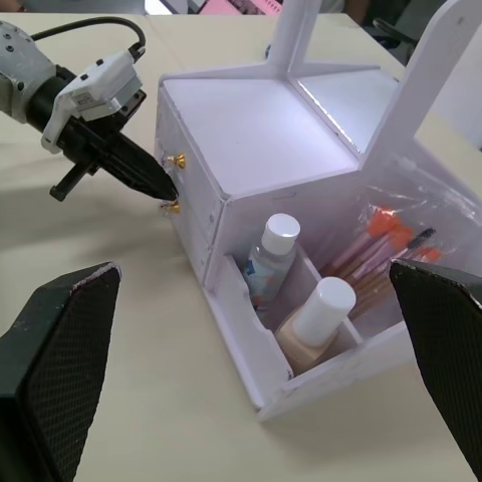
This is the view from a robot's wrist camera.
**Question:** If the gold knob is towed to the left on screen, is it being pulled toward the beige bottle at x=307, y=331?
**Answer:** No.

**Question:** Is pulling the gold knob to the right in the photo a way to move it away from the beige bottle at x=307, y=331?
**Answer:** No.

